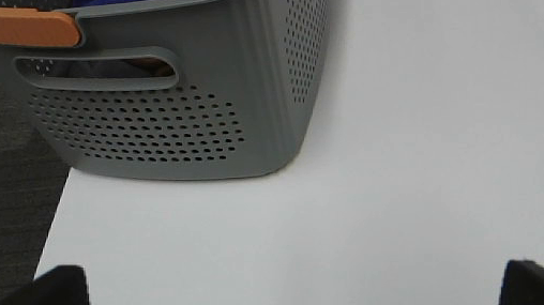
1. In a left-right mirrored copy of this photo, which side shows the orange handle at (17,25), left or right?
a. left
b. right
b. right
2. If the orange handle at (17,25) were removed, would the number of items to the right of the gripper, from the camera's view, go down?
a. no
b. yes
a. no
